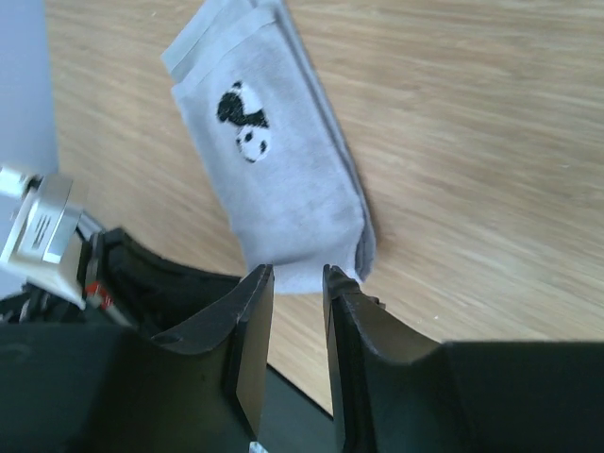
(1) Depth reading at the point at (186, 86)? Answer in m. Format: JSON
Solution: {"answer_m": 0.344}
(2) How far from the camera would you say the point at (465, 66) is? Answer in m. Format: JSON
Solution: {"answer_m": 0.206}
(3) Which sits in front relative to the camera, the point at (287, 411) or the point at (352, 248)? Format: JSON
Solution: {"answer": "point at (352, 248)"}
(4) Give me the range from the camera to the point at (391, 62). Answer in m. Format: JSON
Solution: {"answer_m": 0.231}
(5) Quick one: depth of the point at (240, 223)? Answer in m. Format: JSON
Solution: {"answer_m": 0.338}
